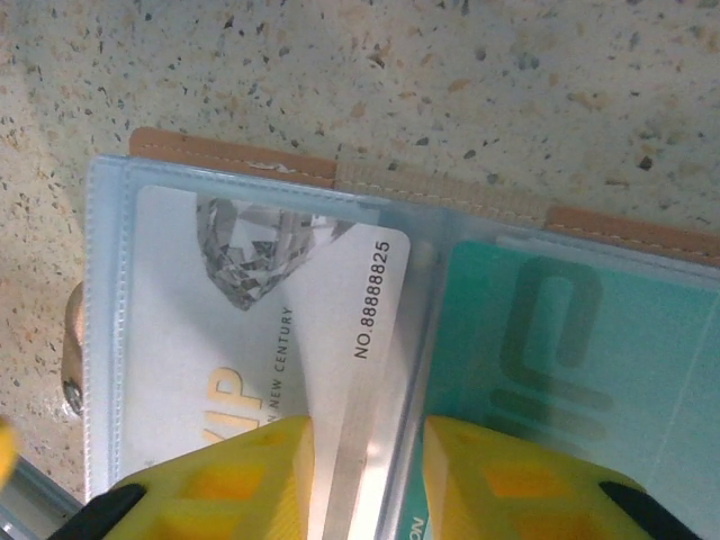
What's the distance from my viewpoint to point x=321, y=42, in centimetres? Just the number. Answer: 9.5
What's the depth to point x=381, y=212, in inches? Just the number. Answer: 3.3
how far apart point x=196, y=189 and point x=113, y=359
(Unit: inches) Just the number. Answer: 1.6
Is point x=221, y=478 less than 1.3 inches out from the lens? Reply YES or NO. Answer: NO
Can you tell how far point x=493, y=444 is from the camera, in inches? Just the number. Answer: 2.9
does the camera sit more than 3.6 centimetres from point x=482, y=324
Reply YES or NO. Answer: YES
